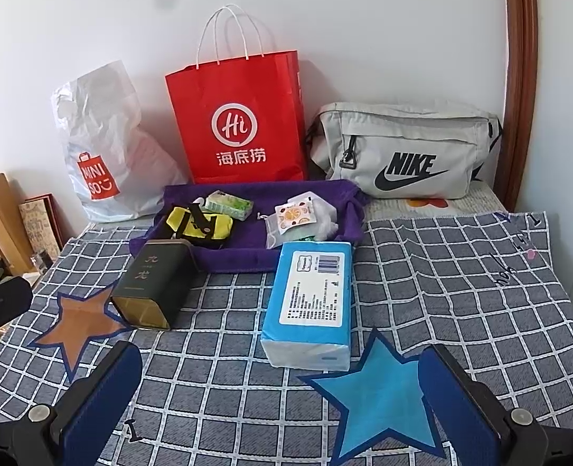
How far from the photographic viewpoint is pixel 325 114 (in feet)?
1.881

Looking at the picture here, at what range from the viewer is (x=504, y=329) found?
0.332m

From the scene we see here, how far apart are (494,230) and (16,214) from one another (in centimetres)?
131.3

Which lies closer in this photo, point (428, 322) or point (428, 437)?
point (428, 437)

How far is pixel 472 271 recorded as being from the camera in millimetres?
425

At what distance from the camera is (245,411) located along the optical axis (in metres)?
0.297

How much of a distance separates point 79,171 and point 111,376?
637 mm

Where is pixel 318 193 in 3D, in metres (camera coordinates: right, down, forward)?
(0.060, -0.072, 0.600)

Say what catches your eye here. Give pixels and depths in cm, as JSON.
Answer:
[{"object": "red paper bag", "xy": [240, 119], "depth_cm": 56.3}, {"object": "small green packet", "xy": [227, 203], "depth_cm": 55.8}, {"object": "grey Nike bag", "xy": [406, 156], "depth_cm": 55.0}, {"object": "blue tissue pack", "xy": [311, 299], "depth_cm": 34.7}, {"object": "yellow pouch", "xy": [198, 225], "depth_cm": 52.5}, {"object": "white Miniso bag", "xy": [105, 145], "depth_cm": 51.5}]

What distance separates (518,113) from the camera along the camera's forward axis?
1.859 ft

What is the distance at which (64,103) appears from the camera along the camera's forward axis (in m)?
0.464

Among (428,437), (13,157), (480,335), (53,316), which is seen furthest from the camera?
(13,157)

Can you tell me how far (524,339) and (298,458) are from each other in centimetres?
30.4

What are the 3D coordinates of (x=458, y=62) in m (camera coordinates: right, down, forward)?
(0.369, -0.371, 0.563)

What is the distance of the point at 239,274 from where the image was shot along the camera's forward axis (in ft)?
1.564

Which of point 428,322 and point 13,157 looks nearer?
point 428,322

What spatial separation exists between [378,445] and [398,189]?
0.452 m

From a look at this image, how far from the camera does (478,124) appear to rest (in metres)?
0.528
